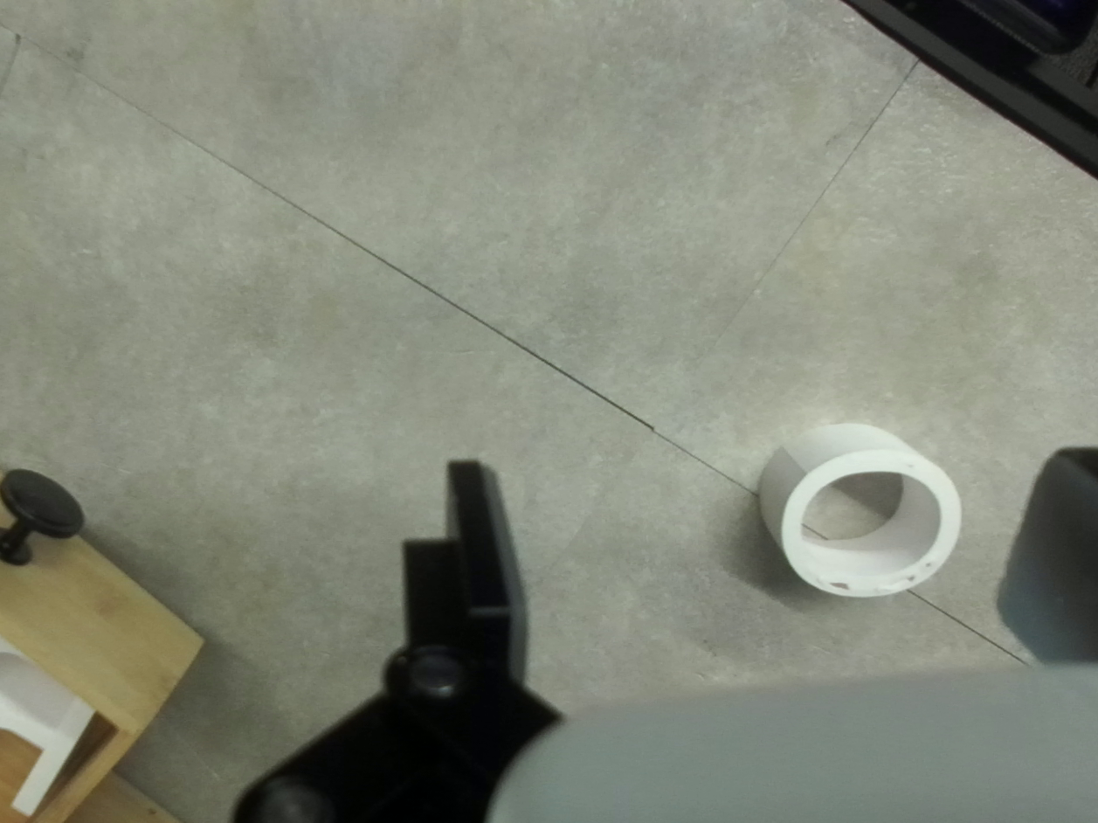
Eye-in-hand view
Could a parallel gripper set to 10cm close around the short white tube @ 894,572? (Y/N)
Y

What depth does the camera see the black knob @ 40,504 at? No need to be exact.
33cm

